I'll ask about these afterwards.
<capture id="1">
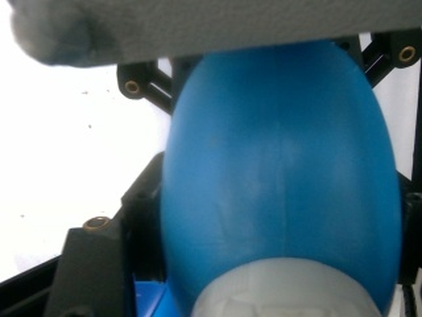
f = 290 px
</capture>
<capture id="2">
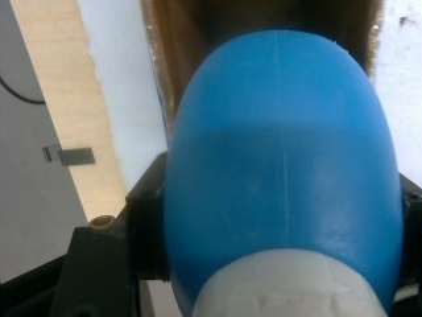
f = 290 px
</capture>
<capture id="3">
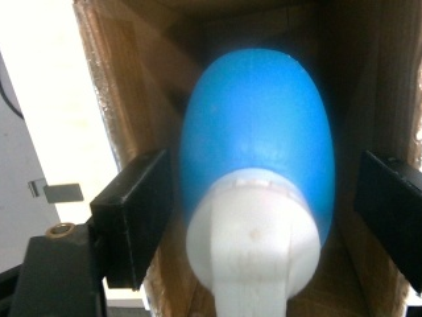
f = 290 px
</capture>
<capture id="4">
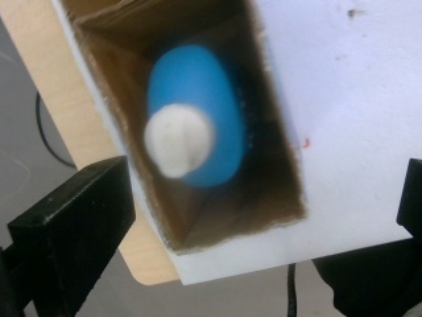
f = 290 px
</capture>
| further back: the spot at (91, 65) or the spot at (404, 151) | the spot at (404, 151) |
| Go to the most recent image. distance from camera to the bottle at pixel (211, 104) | 15.2 centimeters |
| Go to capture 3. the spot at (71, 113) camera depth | 29.9 centimeters |
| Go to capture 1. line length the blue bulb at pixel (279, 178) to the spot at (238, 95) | 2.2 centimeters |
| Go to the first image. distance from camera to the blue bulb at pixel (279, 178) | 6.3 centimeters |
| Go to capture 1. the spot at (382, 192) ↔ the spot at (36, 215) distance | 37.0 centimeters |
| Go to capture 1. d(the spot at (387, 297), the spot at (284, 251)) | 2.9 centimeters |
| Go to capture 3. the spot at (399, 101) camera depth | 8.7 centimeters |
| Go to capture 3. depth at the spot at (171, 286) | 12.6 centimeters |
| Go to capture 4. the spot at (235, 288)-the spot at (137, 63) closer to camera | the spot at (137, 63) |
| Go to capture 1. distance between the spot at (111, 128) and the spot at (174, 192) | 23.1 centimeters |
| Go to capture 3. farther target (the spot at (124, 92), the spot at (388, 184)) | the spot at (124, 92) |
